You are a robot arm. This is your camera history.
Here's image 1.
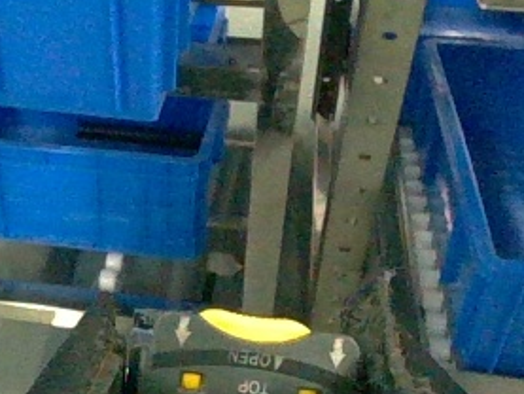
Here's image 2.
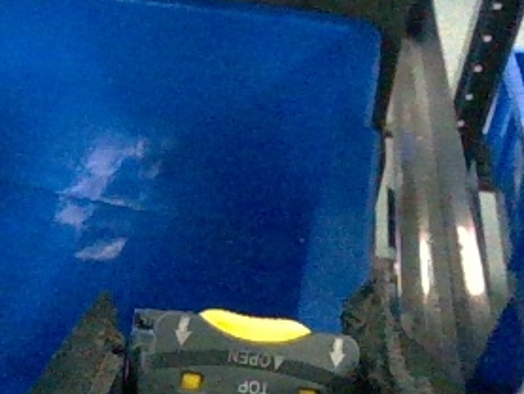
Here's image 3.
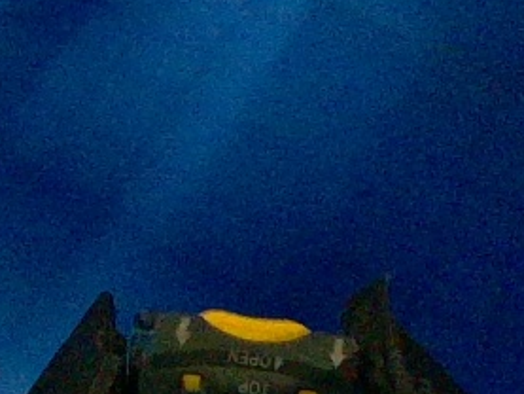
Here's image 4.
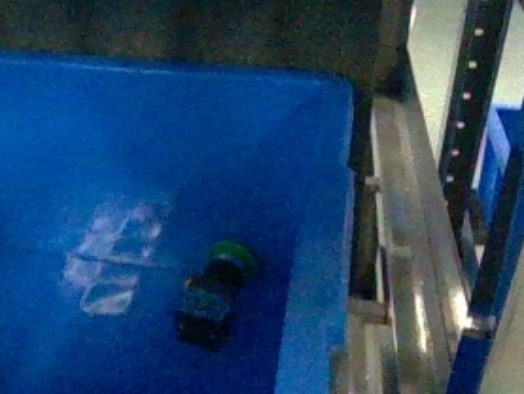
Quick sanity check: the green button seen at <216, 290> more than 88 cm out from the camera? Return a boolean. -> false
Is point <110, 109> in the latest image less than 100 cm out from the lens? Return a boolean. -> true
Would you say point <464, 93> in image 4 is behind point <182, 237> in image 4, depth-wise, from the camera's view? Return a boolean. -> true
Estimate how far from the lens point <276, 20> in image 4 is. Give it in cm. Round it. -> Point <276, 20> in image 4 sits about 50 cm away.
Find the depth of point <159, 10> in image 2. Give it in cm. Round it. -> Point <159, 10> in image 2 sits about 45 cm away.
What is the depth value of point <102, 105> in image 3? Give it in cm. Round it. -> Somewhere near 33 cm.
